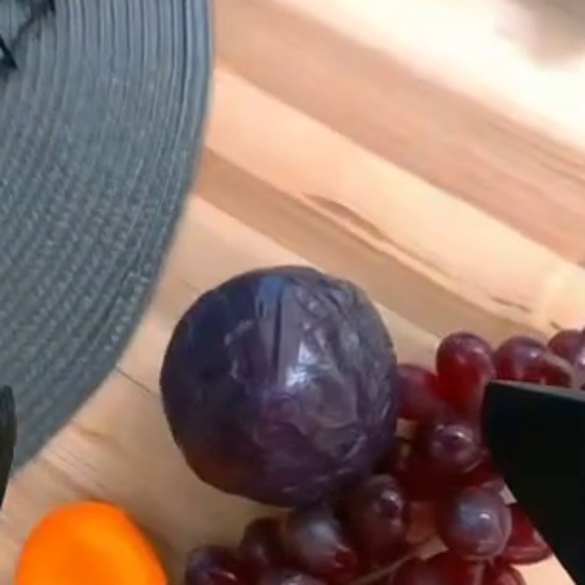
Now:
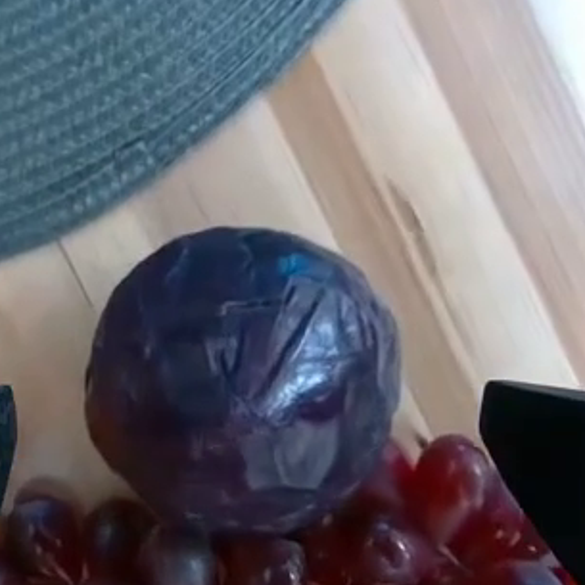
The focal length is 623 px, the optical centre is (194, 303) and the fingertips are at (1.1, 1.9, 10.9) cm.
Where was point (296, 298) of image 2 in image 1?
[265, 307]
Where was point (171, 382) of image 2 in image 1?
[219, 404]
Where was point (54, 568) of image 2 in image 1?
out of view
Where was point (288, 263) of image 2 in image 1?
[254, 289]
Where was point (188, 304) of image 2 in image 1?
[203, 349]
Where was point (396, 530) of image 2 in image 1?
[449, 425]
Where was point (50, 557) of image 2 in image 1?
out of view
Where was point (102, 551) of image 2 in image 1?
[263, 563]
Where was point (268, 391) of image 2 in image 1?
[277, 373]
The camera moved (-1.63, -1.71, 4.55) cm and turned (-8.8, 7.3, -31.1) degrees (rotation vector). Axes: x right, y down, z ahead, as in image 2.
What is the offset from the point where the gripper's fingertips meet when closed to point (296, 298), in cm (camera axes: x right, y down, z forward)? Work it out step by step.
Match in image 1: (265, 307)
Lens distortion: small
Corrected for the turn = (265, 307) rotated by (8.8, -7.3, 31.1) degrees = (202, 231)
Parallax in x = 202 - 296 = -94 px
Pixels from centre = 202 - 194 = 8 px
Depth = (focal length * move right - pixels from centre * move ahead) / parallax = (623 * (-1.63) - 8 * 4.55) / (-94) = (-1015.49 - 36.4) / (-94) = -1051.89 / (-94) = 11.2 cm
Right of the camera = (x - centre x) * depth / focal length = (296 - 194) * 11.2 / 623 = 1.8 cm
Down from the camera = (y - centre y) * depth / focal length = (298 - 303) * 11.2 / 623 = -0.1 cm
Offset = (right, down, depth) - fingertips = (1.8, -0.1, 11.2) - (1.1, 1.9, 10.9) = (0.7, -2.0, 0.3) cm
If I closed now, would that point be between the fingertips? maybe
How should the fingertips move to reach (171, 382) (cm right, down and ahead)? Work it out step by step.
Match in image 1: (219, 404)
Lens distortion: small
Corrected for the turn = (219, 404) rotated by (8.8, -7.3, 31.1) degrees = (113, 290)
Parallax in y = 290 - 382 = -92 px
Pixels from centre = 290 - 303 = -13 px
Depth = (focal length * move down - pixels from centre * move ahead) / parallax = (623 * (-1.71) - (-13) * 4.55) / (-92) = (-1065.33 - (-59.15)) / (-92) = -1006.18 / (-92) = 10.9 cm
Right of the camera = (x - centre x) * depth / focal length = (171 - 194) * 10.9 / 623 = -0.4 cm
Down from the camera = (y - centre y) * depth / focal length = (382 - 303) * 10.9 / 623 = 1.4 cm
Offset = (right, down, depth) - fingertips = (-0.4, 1.4, 10.9) - (1.1, 1.9, 10.9) = (-1.5, -0.5, 0.0) cm
If I closed now, would that point be between the fingertips? yes
